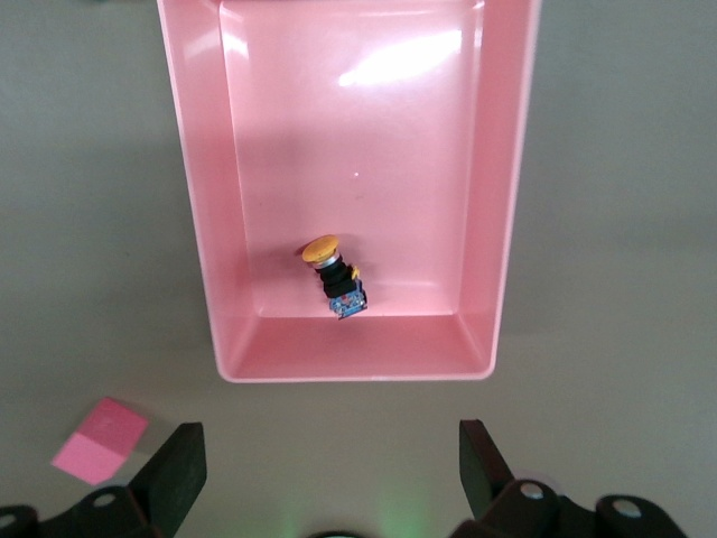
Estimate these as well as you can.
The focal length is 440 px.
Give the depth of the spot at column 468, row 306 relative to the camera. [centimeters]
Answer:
About 43.1 cm from the camera.
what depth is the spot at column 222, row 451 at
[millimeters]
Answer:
Approximately 547 mm.
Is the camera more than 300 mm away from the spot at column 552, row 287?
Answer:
Yes.
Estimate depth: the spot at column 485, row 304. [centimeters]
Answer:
Around 38.2 cm.
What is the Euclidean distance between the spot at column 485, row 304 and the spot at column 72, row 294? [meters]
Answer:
approx 0.427 m
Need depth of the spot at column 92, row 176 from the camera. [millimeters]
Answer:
About 413 mm.
